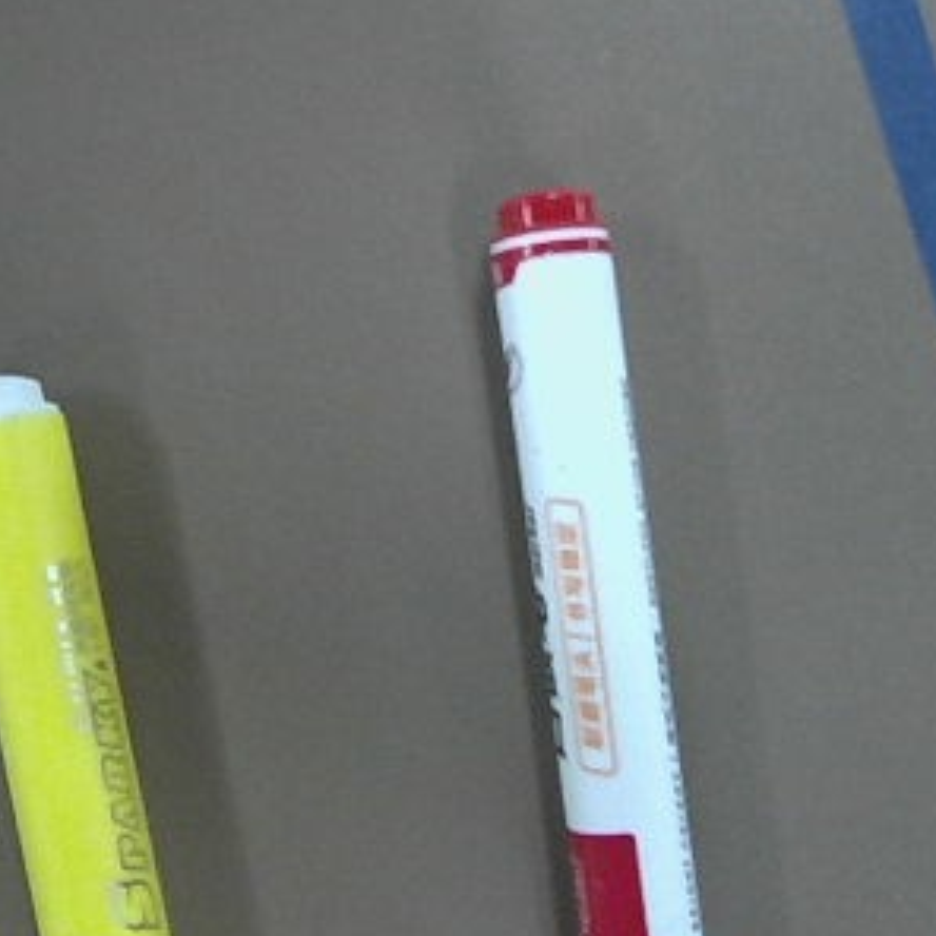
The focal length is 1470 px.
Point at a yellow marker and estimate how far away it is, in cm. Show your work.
Pixel: (7, 456)
Opposite edges: (4, 765), (128, 739)
Apparent span = √((128 − 4)² + (765 − 739)²) = 127 px
Actual span ≈ 1.5 cm
Distance = focal length × actual span / apparent span = 1470 × 1.5 / 127 = 17.4 cm
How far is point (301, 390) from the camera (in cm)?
19.7
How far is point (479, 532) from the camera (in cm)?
19.6
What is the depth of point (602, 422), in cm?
18.3
